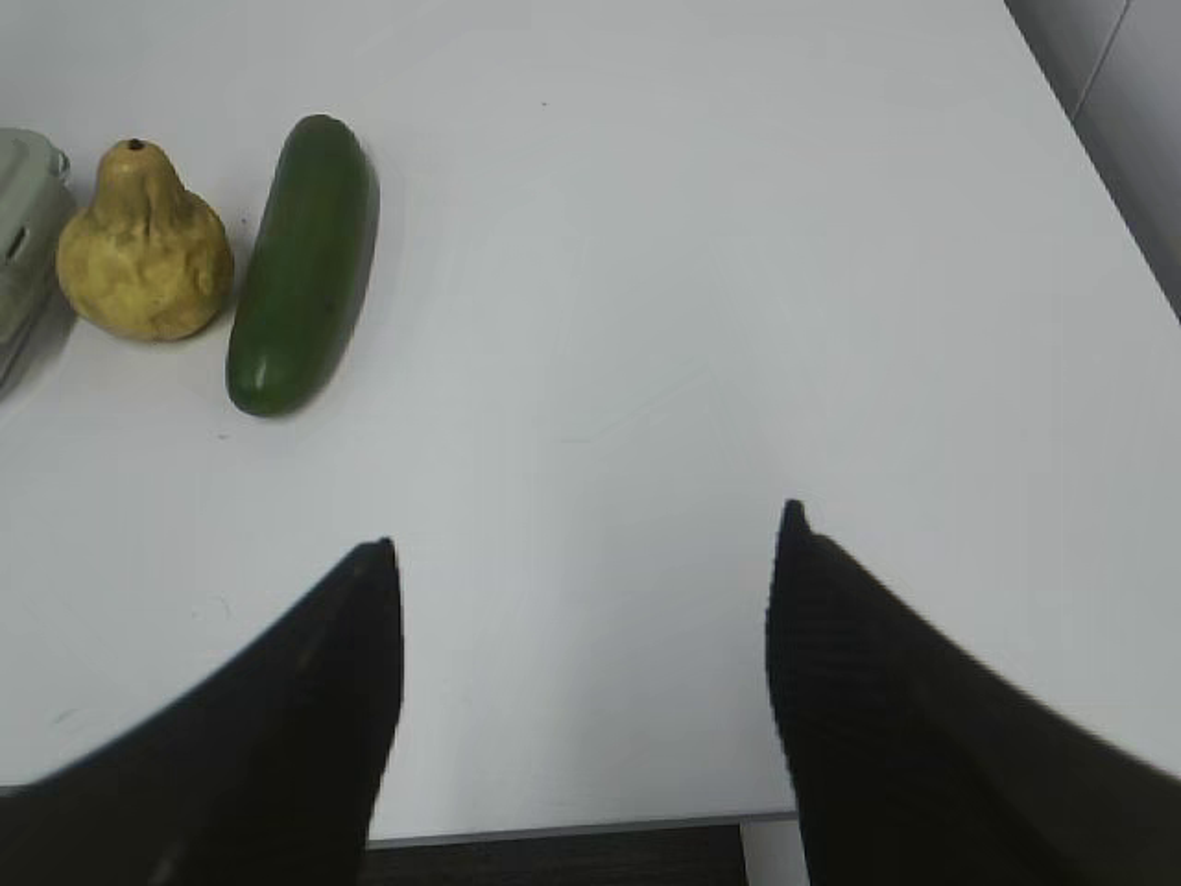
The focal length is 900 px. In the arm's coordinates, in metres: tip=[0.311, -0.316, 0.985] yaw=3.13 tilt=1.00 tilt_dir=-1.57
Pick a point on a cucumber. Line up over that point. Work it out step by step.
Cucumber: pixel (305, 264)
Going straight down, the gripper lands at: (589, 837)
Offset right in the picture ≈ -0.123 m
Offset up in the picture ≈ 0.229 m
Picture right, in the arm's axes = (cos(yaw), sin(yaw)) = (cos(3.13), sin(3.13)) = (-1.000, 0.012)
Picture up, in the arm's axes = (-sin(yaw), cos(yaw)) = (-0.012, -1.000)
Move = offset right * picture right + offset up * picture up = -0.123 * (-1.000, 0.012) + 0.229 * (-0.012, -1.000) = (0.120, -0.230) m
New position = tip + move = (0.311, -0.316) + (0.120, -0.230) = (0.431, -0.546) m
Distance to move = sqrt(0.120^2 + (-0.230)^2) = 0.259 m
Lined up before moving (within 0.02 m)? 0.259 >= 0.02, so no
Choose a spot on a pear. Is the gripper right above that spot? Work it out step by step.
Pear: pixel (143, 250)
Going straight down, the gripper lands at: (589, 837)
Offset right in the picture ≈ -0.185 m
Offset up in the picture ≈ 0.223 m
Picture right, in the arm's axes = (cos(yaw), sin(yaw)) = (cos(3.13), sin(3.13)) = (-1.000, 0.012)
Picture up, in the arm's axes = (-sin(yaw), cos(yaw)) = (-0.012, -1.000)
Move = offset right * picture right + offset up * picture up = -0.185 * (-1.000, 0.012) + 0.223 * (-0.012, -1.000) = (0.182, -0.225) m
New position = tip + move = (0.311, -0.316) + (0.182, -0.225) = (0.493, -0.541) m
Distance to move = sqrt(0.182^2 + (-0.225)^2) = 0.289 m
Lined up (within 0.02 m)? 0.289 >= 0.02, so no
